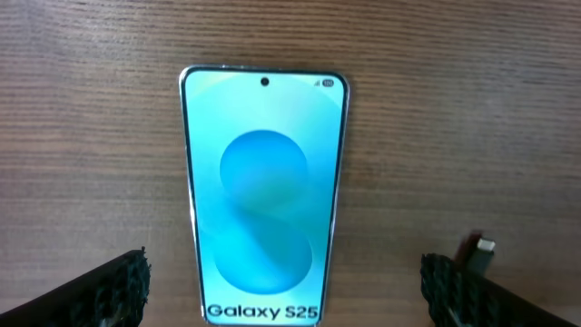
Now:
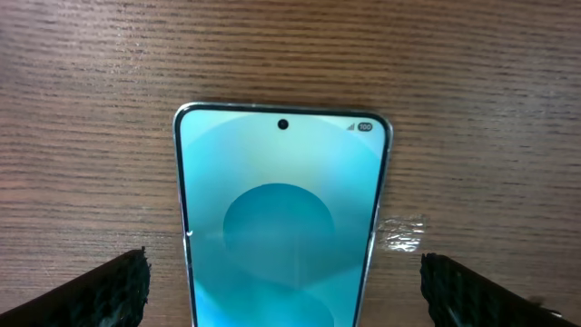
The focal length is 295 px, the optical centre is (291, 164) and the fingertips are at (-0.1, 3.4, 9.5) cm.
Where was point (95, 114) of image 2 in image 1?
[117, 78]
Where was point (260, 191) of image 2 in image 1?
[249, 136]
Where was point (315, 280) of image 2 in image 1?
[294, 213]
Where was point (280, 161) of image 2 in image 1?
[263, 112]
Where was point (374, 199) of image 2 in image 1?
[338, 144]
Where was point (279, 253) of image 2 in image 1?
[265, 190]
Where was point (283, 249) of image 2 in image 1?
[268, 186]
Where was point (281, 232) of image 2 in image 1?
[267, 171]
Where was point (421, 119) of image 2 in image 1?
[374, 79]
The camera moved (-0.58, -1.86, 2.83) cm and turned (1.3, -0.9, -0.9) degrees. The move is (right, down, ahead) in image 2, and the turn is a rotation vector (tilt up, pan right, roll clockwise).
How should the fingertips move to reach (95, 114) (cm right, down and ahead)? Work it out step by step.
In image 1: (117, 78)
Lens distortion: small
With the camera's turn undone = (117, 78) rotated by (-1.3, 0.9, 0.9) degrees = (126, 83)
Parallax in x = 126 - 95 = 31 px
Pixels from centre = 126 - 291 = -165 px
Depth = (focal length * move right - pixels from centre * move ahead) / parallax = (295 * (-0.58) - (-165) * 2.83) / 31 = (-171.1 - (-466.95)) / 31 = 295.85 / 31 = 9.5 cm
Right of the camera = (x - centre x) * depth / focal length = (95 - 291) * 9.5 / 295 = -6.3 cm
Down from the camera = (y - centre y) * depth / focal length = (114 - 164) * 9.5 / 295 = -1.6 cm
Offset = (right, down, depth) - fingertips = (-6.3, -1.6, 9.5) - (-0.1, 3.4, 9.5) = (-6.2, -5.0, 0.0) cm
Between the fingers? no
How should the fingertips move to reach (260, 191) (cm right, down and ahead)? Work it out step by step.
In image 1: (249, 136)
Lens distortion: small
With the camera's turn undone = (249, 136) rotated by (-1.3, 0.9, 0.9) degrees = (254, 142)
Parallax in y = 142 - 191 = -49 px
Pixels from centre = 142 - 164 = -22 px
Depth = (focal length * move down - pixels from centre * move ahead) / parallax = (295 * (-1.86) - (-22) * 2.83) / (-49) = (-548.7 - (-62.26)) / (-49) = -486.44 / (-49) = 9.9 cm
Right of the camera = (x - centre x) * depth / focal length = (260 - 291) * 9.9 / 295 = -1.0 cm
Down from the camera = (y - centre y) * depth / focal length = (191 - 164) * 9.9 / 295 = 0.9 cm
Offset = (right, down, depth) - fingertips = (-1.0, 0.9, 9.9) - (-0.1, 3.4, 9.5) = (-0.9, -2.5, 0.4) cm
Between the fingers? no
